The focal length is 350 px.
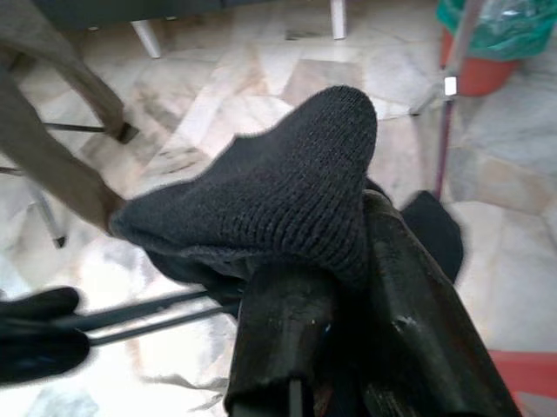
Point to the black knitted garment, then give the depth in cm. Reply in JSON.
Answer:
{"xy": [296, 191], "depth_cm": 6.0}

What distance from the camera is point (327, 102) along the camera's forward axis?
0.078 metres

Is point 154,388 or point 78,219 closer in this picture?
point 154,388

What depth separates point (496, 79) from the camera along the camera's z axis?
896 millimetres

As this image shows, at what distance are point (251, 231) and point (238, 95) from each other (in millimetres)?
1137

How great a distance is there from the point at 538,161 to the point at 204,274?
3.346ft

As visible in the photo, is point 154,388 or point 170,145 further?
point 170,145

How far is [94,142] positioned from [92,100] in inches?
9.05

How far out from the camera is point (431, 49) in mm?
1056

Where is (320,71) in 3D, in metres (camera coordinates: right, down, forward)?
(0.128, -0.419, 1.106)

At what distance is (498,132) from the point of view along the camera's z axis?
92.3 cm

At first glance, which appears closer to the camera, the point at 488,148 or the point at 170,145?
the point at 488,148

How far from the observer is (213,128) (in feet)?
3.597

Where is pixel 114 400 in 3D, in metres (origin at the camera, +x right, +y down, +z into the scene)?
(-0.381, 0.453, 0.804)

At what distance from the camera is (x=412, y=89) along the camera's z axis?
1.006 metres

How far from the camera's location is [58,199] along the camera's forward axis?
2.721 feet

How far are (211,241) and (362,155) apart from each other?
35 mm

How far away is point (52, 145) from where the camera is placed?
2.709 ft
